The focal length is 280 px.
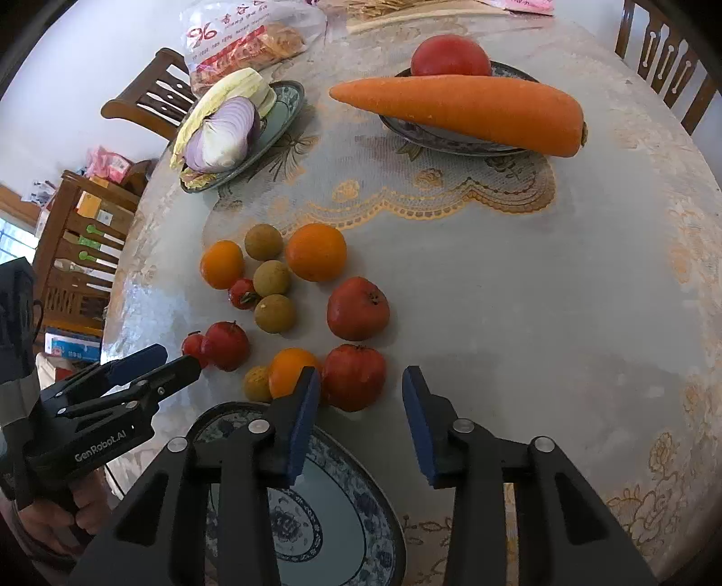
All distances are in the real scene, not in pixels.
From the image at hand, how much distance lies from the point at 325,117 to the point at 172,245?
0.21m

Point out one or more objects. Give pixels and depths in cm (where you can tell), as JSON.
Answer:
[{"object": "large carrot", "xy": [460, 108], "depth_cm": 12.1}, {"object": "tomato", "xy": [450, 57]}, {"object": "red fruit", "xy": [354, 377], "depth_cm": 12.4}, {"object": "blue-patterned plate", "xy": [343, 496], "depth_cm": 12.7}]

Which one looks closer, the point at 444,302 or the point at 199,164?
the point at 444,302

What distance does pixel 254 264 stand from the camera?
0.652 feet

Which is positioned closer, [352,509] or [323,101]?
[352,509]

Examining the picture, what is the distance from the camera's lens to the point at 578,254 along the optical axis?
0.13m

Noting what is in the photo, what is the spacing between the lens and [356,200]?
0.18 meters

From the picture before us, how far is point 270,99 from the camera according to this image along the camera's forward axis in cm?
24.8

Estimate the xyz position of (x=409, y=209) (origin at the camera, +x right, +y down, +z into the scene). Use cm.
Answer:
(3.0, -6.0, 16.9)

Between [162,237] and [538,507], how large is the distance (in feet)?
1.28

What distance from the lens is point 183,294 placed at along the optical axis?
0.733 ft

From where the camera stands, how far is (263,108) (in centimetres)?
24.6

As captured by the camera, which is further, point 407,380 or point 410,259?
point 410,259

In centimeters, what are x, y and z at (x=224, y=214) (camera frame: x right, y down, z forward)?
(-13.1, -8.4, 23.1)

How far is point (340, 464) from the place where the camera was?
0.13 meters

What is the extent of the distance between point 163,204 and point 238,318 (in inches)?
10.29

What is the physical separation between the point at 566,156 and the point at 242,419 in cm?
25.5

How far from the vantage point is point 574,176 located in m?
0.14
